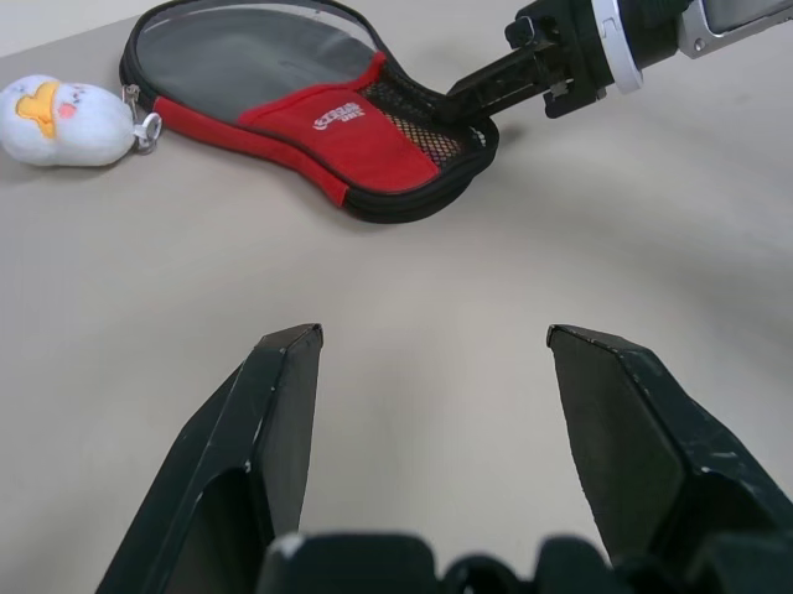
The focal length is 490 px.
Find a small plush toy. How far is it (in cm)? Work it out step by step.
Location: (56, 123)
Opposite edges: (80, 84), (80, 165)
Apparent size = 165 - 84 = 81 px
Real size ~ 4.4 cm
Depth = focal length * real size / apparent size = 490 * 4.4 / 81 = 26.6 cm
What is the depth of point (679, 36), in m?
0.240
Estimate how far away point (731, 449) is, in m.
0.061
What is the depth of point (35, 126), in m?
0.255
